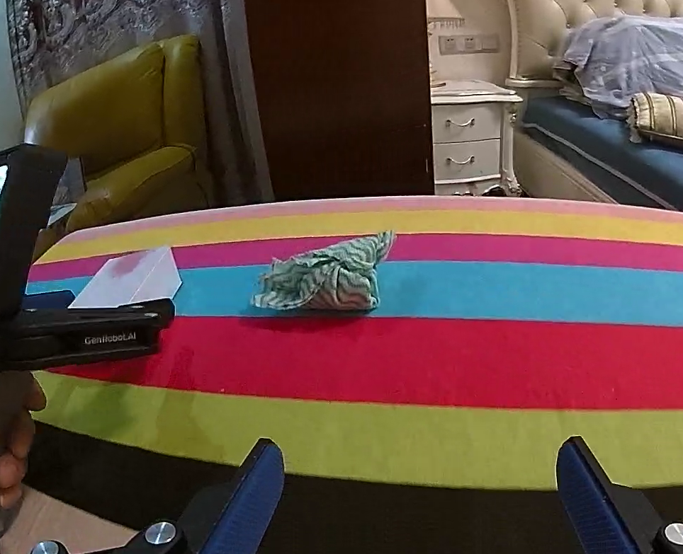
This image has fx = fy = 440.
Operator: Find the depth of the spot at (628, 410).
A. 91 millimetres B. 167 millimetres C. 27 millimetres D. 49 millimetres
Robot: B.
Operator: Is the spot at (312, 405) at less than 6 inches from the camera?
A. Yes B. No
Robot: B.
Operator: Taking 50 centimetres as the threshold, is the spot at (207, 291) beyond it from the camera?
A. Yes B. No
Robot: B.
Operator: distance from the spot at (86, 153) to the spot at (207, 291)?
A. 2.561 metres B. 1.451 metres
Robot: B.
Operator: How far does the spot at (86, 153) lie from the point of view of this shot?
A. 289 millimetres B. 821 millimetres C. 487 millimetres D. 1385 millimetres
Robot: D.
